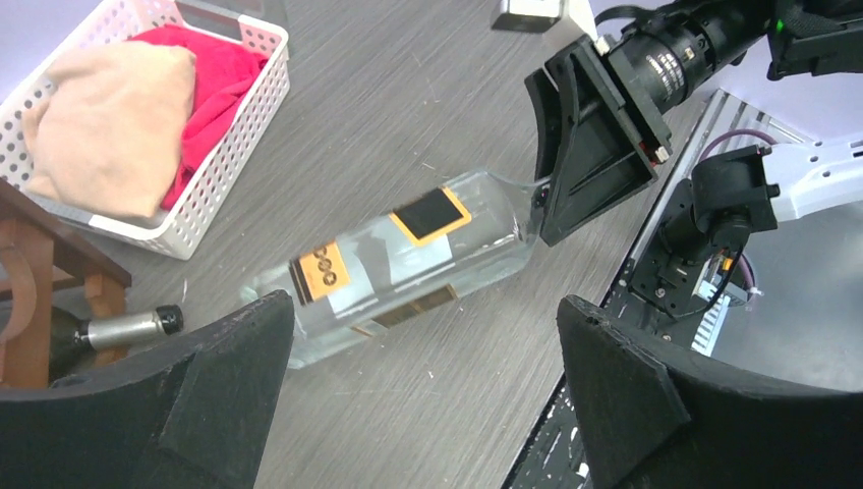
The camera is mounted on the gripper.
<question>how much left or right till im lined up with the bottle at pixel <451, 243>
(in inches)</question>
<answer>right by 0.6 inches</answer>
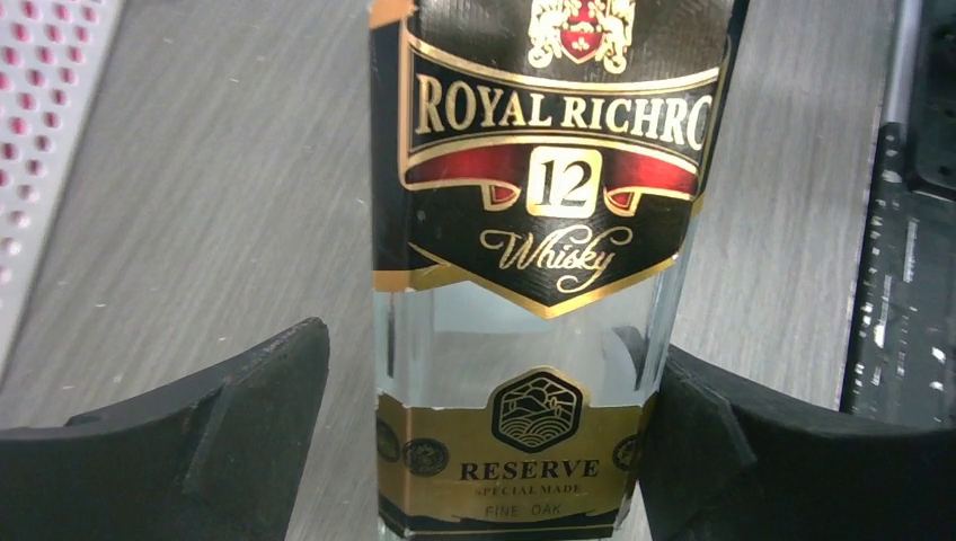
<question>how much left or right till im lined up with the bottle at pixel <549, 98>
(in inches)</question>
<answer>right by 0.5 inches</answer>
